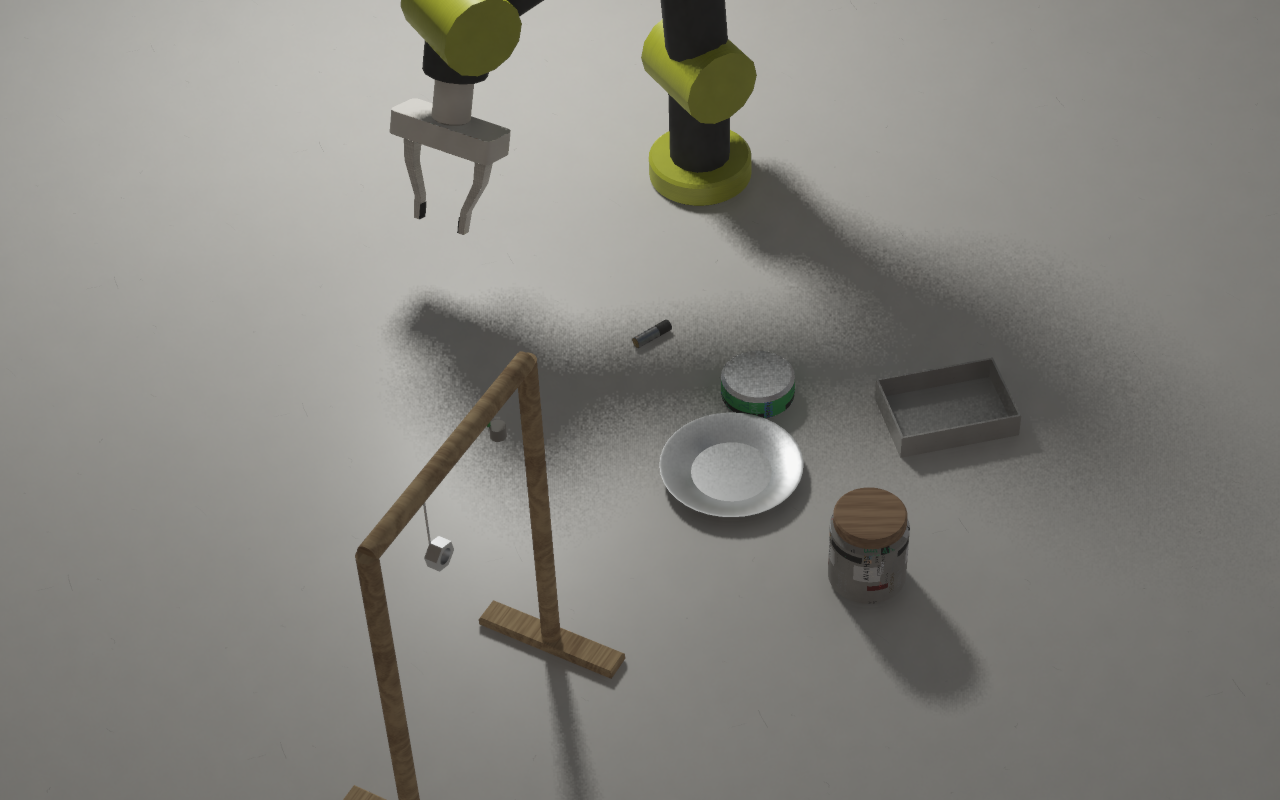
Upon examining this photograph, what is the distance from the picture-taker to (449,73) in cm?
263.4

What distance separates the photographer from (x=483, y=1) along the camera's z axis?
101.36 inches

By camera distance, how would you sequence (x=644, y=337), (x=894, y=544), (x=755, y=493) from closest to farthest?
(x=894, y=544)
(x=755, y=493)
(x=644, y=337)

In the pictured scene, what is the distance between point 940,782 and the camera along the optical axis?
2.28m

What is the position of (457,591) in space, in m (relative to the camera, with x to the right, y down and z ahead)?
(-0.196, 0.205, 2.474)

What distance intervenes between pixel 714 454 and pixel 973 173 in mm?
597

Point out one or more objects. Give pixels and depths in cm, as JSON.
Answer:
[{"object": "can", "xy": [758, 384], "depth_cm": 263.3}, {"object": "nut", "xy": [439, 553], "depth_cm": 206.6}]

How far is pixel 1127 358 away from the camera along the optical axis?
2.69 metres

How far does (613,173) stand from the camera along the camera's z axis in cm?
296.4

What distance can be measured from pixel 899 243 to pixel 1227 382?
44.0cm

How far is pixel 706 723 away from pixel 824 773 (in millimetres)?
133

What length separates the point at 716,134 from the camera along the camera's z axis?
2870 millimetres

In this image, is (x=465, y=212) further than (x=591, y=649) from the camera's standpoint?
Yes

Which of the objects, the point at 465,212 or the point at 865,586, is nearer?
the point at 865,586

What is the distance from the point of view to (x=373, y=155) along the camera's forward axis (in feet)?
9.86

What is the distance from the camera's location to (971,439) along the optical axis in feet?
8.53

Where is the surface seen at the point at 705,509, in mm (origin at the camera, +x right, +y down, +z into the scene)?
(72, 120, 2526)

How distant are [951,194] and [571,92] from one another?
0.54 meters
